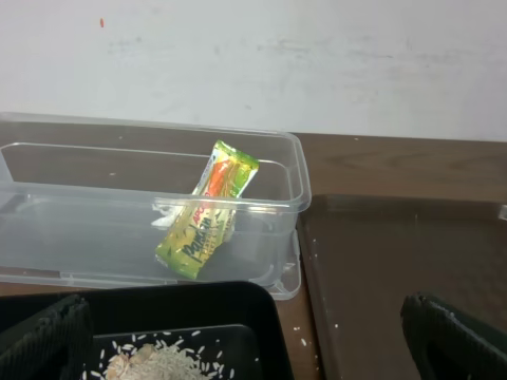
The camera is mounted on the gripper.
The TCP must translate sideways to align with the black tray near column 225, row 309, by 1.5 centimeters left.
With the gripper as reference, the green-and-yellow wrapper sits to the left.
The dark brown serving tray near column 476, row 252 is at a depth of 36.6 centimeters.
Ignoring sideways offset, the black tray near column 225, row 309 is ahead of the fingertips along the tool axis by 13.1 centimeters.
With respect to the fingers, the dark brown serving tray near column 476, row 252 is located on the right.
Along the gripper's pointing direction, the green-and-yellow wrapper lies ahead of the fingertips by 16.4 centimeters.
